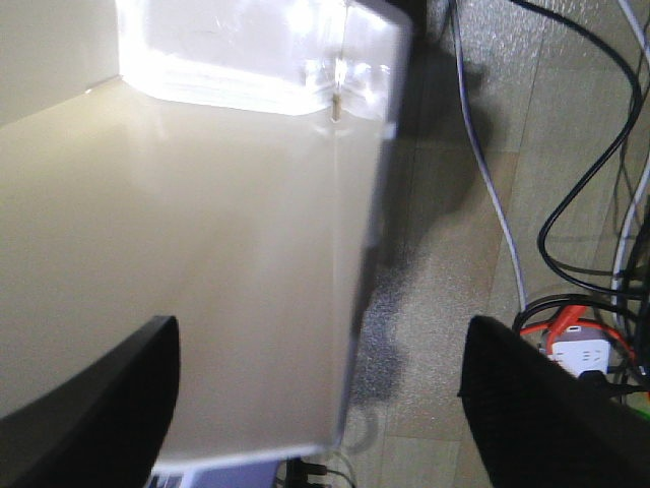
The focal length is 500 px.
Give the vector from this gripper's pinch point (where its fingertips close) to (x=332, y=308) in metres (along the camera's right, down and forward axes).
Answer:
(0.002, 0.006, 0.106)

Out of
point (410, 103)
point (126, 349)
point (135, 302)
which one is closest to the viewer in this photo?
point (126, 349)

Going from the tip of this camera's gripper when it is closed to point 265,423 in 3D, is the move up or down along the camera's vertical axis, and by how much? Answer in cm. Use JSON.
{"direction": "down", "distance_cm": 3.7}

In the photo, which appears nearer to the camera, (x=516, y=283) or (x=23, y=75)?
(x=23, y=75)

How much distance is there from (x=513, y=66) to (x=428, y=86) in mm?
89

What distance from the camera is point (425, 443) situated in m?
0.773

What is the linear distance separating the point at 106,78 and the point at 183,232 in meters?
0.327

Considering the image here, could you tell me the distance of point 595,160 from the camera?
0.568 meters

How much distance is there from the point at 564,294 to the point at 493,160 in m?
0.211

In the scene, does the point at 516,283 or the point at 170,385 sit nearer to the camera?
the point at 170,385

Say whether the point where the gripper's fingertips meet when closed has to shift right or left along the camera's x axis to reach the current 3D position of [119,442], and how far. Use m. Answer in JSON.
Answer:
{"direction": "left", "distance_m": 0.035}

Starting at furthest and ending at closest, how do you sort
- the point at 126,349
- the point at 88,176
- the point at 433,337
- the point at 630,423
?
the point at 433,337
the point at 88,176
the point at 126,349
the point at 630,423

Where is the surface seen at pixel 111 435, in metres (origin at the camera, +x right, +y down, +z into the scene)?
(-0.035, 0.033, 0.081)

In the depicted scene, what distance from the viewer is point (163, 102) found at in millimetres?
563

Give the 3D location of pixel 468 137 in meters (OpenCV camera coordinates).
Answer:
(0.158, -0.104, 0.572)

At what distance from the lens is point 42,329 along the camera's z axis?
8.18 inches

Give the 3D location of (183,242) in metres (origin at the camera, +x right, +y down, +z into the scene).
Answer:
(-0.083, 0.008, 0.285)

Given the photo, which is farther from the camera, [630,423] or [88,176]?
[88,176]

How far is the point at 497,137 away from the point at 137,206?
408 mm

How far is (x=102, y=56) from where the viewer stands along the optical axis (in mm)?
516

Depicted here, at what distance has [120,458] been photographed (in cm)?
8.5

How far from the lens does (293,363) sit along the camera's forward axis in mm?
201

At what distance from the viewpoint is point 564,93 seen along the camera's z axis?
54.0 centimetres

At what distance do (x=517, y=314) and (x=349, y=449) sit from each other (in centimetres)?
33.9

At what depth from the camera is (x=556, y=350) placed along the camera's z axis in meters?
0.670

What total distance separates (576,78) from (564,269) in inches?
9.27

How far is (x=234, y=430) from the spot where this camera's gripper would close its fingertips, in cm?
7.2
